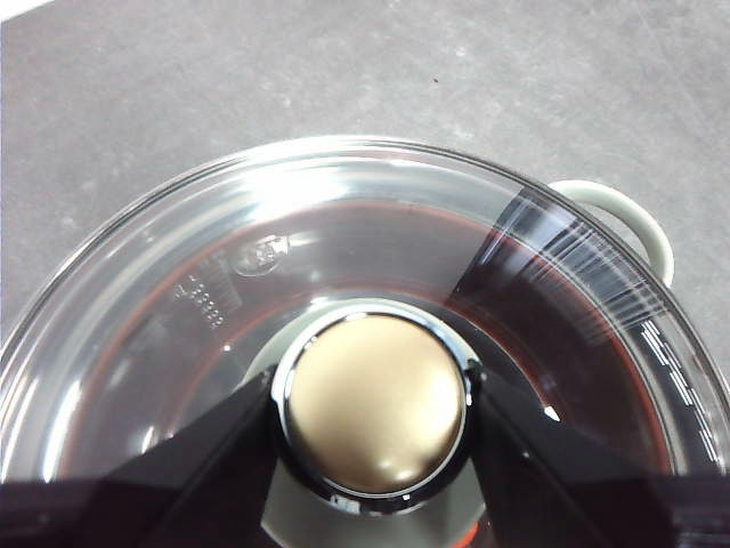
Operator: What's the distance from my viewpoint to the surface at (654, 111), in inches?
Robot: 16.8 inches.
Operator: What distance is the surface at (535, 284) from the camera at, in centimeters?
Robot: 19.3 centimeters.
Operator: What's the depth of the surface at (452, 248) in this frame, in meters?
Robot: 0.194 meters.
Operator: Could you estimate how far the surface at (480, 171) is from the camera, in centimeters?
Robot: 19.2 centimeters.
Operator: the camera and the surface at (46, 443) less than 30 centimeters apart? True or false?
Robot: True.
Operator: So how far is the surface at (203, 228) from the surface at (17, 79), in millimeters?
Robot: 365 millimeters.
